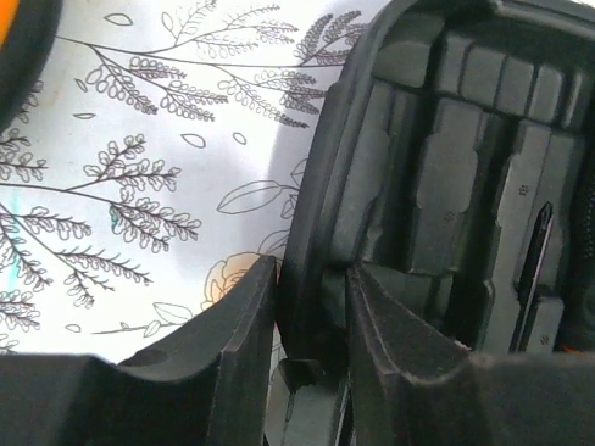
Q1. Please verify whether the lens is less than 0.3 meters from point (306,76).
A1. yep

Q2. distance camera point (292,340)
[m] Leave out the unit.
A2. 0.135

Q3. Which of the two, point (173,132) or point (265,327), is further from the camera?
A3. point (173,132)

Q4. How far does the camera sit from point (479,112)? [m] Leave out the unit.
A4. 0.142

Q5. I need to know which of point (181,362) and point (11,258) is farther from the camera.
A5. point (11,258)

